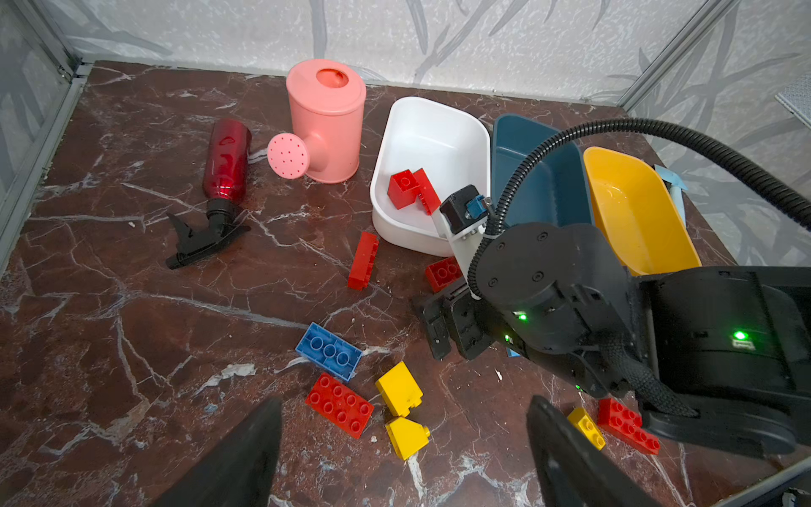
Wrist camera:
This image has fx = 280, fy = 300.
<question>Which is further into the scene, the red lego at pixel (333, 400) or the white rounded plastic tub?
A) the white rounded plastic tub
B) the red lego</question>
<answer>A) the white rounded plastic tub</answer>
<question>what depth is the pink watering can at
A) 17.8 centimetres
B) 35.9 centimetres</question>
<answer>B) 35.9 centimetres</answer>
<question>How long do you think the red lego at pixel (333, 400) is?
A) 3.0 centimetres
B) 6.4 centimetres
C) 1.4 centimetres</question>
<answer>B) 6.4 centimetres</answer>
